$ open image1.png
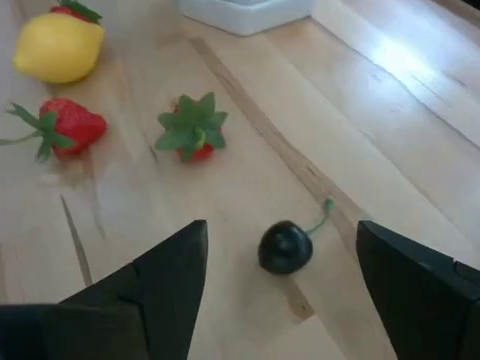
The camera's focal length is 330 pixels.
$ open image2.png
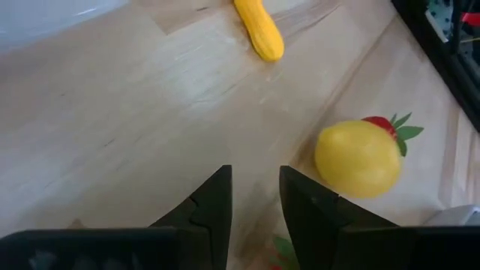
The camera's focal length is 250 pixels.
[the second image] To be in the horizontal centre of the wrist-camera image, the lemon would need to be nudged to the left.
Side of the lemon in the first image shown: left.
